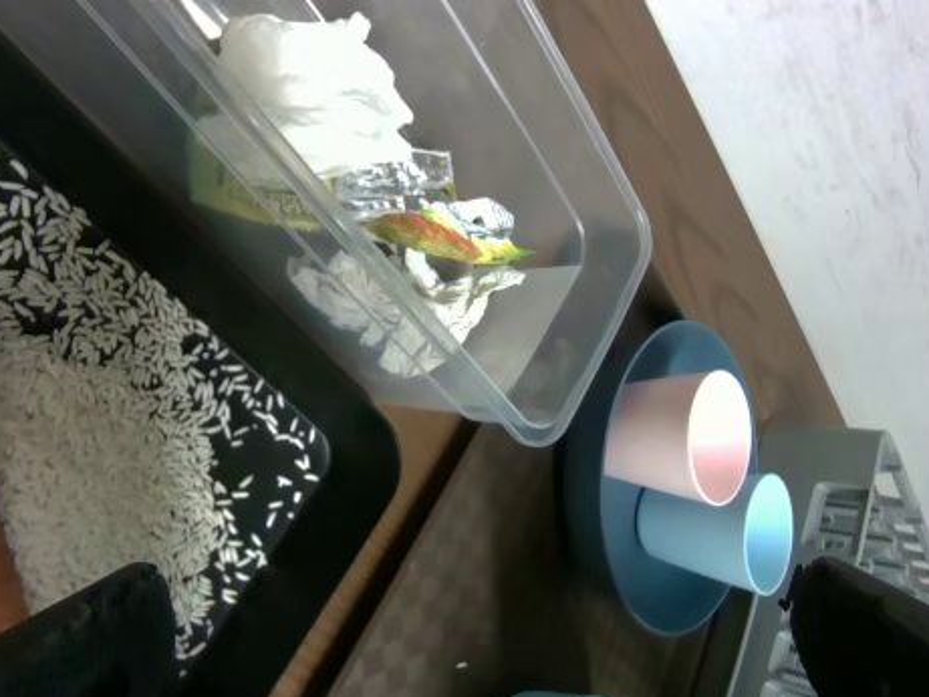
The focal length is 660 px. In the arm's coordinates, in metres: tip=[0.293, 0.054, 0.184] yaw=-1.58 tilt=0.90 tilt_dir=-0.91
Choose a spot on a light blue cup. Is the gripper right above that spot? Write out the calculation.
Light blue cup: at (728, 542)
Spot straight below the gripper: (94, 474)
Gap right in the image ~ 0.326 m
Gap up in the image ~ -0.058 m
Image right, in the arm's axes = (cos(yaw), sin(yaw)) = (cos(-1.58), sin(-1.58)) = (-0.009, -1.000)
Image up, in the arm's axes = (-sin(yaw), cos(yaw)) = (1.000, -0.009)
Move = gap right * image right + gap up * image up = 0.326 * (-0.009, -1.000) + (-0.058) * (1.000, -0.009) = (-0.061, -0.325) m
New position = tip + move = (0.293, 0.054) + (-0.061, -0.325) = (0.232, -0.271) m
Distance to move = sqrt((-0.061)**2 + (-0.325)**2) = 0.331 m
Lined up (within 0.02 m)? 0.331 >= 0.02, so no
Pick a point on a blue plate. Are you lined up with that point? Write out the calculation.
Blue plate: at (670, 597)
Spot straight below the gripper: (94, 474)
Gap right in the image ~ 0.346 m
Gap up in the image ~ -0.106 m
Image right, in the arm's axes = (cos(yaw), sin(yaw)) = (cos(-1.58), sin(-1.58)) = (-0.009, -1.000)
Image up, in the arm's axes = (-sin(yaw), cos(yaw)) = (1.000, -0.009)
Move = gap right * image right + gap up * image up = 0.346 * (-0.009, -1.000) + (-0.106) * (1.000, -0.009) = (-0.109, -0.345) m
New position = tip + move = (0.293, 0.054) + (-0.109, -0.345) = (0.184, -0.291) m
Distance to move = sqrt((-0.109)**2 + (-0.345)**2) = 0.362 m
Lined up (within 0.02 m)? 0.362 >= 0.02, so no
